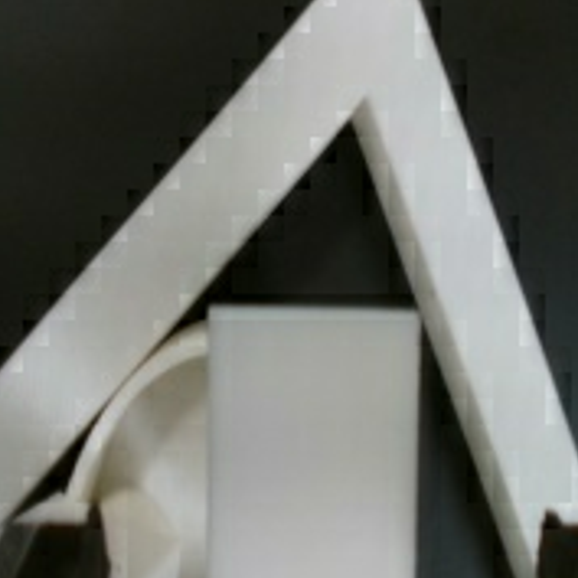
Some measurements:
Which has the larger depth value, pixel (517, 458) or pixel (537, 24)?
pixel (537, 24)
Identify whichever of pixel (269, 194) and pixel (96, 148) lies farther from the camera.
pixel (96, 148)
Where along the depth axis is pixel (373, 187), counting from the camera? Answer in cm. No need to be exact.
17 centimeters
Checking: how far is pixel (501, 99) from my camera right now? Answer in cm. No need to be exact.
17 centimeters
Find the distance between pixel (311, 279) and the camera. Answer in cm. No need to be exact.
17 centimeters
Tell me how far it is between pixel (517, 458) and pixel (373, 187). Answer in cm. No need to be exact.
6 centimeters
